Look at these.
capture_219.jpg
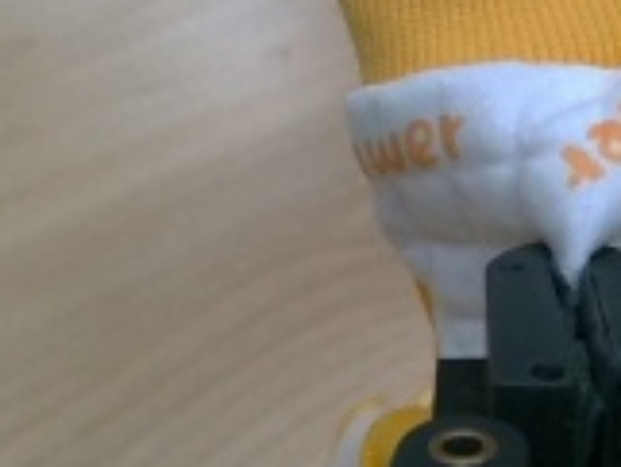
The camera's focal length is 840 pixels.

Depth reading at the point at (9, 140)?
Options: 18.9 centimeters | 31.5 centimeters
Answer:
31.5 centimeters
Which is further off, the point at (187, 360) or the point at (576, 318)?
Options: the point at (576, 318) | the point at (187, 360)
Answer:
the point at (187, 360)
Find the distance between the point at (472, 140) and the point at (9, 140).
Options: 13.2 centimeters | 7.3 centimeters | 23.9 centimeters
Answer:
23.9 centimeters
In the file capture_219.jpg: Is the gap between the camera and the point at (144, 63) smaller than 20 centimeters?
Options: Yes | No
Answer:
No
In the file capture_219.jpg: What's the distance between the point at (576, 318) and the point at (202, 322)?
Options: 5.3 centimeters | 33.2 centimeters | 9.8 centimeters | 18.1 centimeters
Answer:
18.1 centimeters
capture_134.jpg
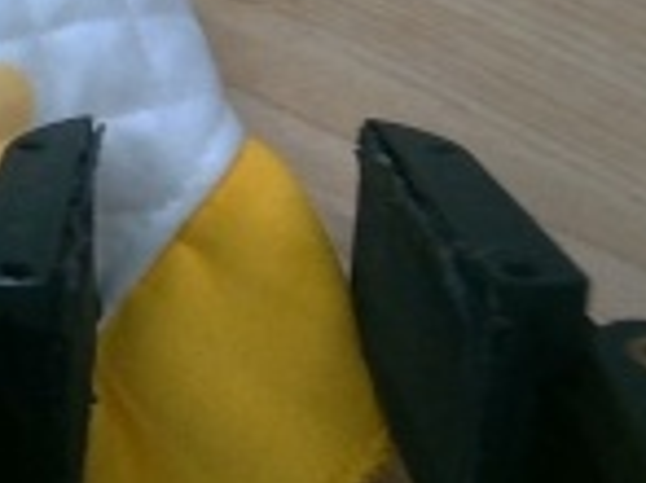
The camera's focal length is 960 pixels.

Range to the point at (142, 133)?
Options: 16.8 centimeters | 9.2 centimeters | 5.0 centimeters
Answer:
9.2 centimeters
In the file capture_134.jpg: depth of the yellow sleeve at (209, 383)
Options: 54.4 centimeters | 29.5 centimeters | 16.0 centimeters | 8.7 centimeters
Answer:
8.7 centimeters
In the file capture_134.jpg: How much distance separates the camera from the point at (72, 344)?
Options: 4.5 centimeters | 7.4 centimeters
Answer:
7.4 centimeters
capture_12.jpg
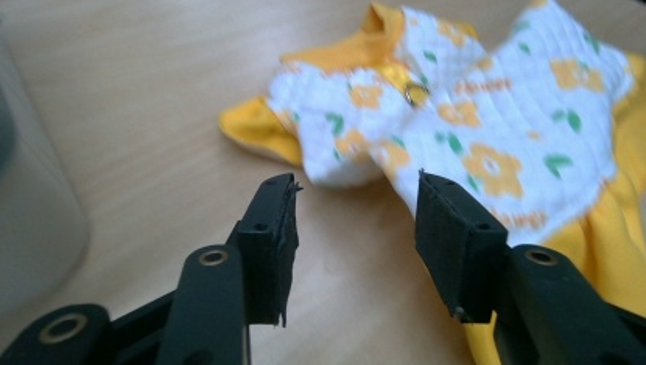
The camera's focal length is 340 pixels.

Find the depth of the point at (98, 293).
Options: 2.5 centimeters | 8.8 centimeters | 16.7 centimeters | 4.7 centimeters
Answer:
16.7 centimeters
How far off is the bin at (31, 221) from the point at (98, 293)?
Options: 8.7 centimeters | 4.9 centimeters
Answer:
4.9 centimeters
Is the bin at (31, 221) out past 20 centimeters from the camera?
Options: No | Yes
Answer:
No
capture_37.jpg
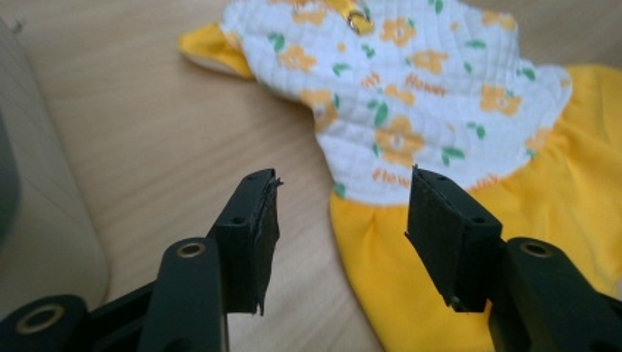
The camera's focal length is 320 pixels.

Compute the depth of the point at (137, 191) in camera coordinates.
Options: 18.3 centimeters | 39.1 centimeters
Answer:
18.3 centimeters
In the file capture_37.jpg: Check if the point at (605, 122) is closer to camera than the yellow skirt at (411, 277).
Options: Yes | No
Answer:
No
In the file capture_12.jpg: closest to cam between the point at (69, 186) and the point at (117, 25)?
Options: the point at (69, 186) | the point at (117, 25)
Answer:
the point at (69, 186)
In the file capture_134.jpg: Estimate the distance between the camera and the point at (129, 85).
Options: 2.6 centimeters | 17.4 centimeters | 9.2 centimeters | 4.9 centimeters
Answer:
9.2 centimeters
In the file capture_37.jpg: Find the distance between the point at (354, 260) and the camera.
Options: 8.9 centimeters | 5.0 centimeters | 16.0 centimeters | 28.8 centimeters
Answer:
16.0 centimeters
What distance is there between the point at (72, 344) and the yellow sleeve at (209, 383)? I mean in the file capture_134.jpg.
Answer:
1.7 centimeters.
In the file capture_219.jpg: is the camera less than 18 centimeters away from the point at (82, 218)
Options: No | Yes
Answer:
No
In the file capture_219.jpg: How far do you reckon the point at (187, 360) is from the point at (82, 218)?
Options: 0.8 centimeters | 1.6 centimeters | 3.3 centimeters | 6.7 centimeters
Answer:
6.7 centimeters
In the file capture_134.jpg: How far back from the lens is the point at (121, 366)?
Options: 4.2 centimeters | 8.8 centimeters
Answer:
8.8 centimeters
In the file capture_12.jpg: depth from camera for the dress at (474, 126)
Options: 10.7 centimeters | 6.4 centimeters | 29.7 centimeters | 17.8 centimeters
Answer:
17.8 centimeters
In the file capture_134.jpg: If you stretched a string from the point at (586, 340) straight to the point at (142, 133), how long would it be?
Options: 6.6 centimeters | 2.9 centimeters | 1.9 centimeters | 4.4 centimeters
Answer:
4.4 centimeters
